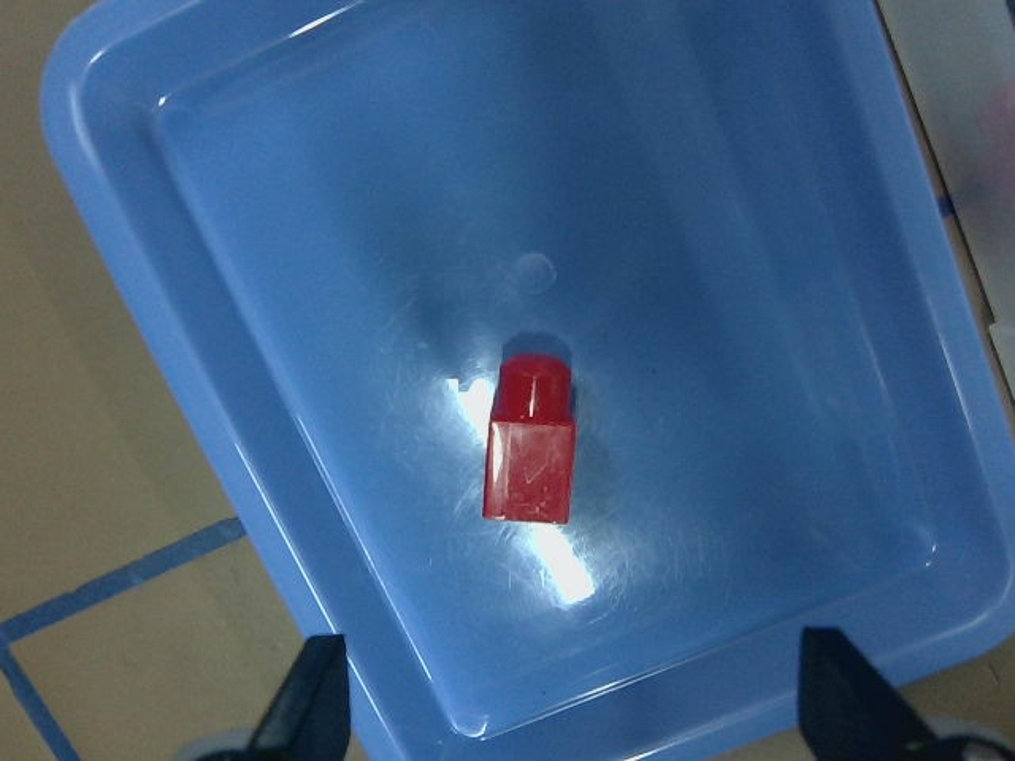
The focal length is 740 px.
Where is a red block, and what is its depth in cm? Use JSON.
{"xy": [530, 447], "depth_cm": 25.6}
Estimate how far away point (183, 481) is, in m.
0.29
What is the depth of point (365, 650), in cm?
28.2
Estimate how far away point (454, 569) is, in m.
0.30
